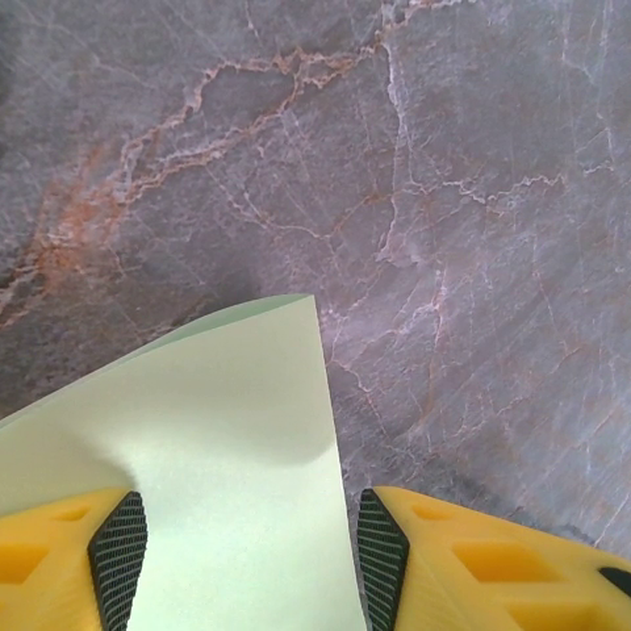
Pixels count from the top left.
The straight-line distance between the gripper tips and the paper @ (210, 421) is 1.7 centimeters.
